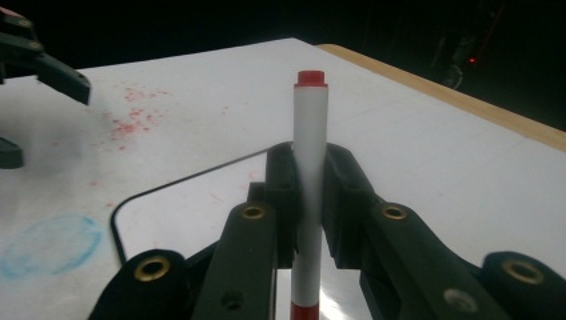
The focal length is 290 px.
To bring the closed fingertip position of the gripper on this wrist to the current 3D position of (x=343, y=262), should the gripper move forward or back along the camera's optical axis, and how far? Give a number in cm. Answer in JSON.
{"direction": "back", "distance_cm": 3.2}

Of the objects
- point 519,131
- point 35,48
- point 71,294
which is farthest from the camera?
point 519,131

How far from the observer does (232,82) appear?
366 millimetres

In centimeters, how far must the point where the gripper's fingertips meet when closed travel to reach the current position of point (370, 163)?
14.5

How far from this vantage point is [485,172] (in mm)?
239

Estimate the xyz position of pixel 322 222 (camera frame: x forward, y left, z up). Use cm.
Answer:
(9.5, -1.3, -2.0)

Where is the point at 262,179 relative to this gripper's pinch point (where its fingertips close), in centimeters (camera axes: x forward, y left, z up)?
(10.4, 2.4, -0.8)

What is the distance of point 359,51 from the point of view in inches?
52.71

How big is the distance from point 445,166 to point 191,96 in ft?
0.873

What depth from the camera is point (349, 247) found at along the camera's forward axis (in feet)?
0.258

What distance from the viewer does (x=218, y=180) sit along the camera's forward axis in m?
0.214

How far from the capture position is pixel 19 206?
19.0 cm

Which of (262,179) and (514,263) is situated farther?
(262,179)

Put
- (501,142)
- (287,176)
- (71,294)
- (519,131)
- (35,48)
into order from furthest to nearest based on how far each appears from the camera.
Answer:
(519,131)
(501,142)
(35,48)
(71,294)
(287,176)

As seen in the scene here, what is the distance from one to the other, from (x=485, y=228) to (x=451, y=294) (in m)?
0.180

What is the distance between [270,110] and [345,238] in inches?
9.66

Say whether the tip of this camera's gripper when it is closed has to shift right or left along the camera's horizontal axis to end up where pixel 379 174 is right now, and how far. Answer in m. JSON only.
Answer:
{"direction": "right", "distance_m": 0.069}

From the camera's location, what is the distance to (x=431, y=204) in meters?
0.206

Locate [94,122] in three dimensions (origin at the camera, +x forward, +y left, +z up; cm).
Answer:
(27.6, 18.1, 3.6)

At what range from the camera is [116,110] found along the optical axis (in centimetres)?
29.7

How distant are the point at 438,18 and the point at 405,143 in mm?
1367

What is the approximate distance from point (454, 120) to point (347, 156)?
0.897 feet

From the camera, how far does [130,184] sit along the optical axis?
21.0 cm

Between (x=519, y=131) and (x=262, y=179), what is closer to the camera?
(x=262, y=179)

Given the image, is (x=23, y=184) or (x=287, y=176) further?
(x=23, y=184)

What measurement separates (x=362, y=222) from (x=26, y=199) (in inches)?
8.95

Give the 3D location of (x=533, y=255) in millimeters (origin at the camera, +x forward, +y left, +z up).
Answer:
(175, -153, -58)
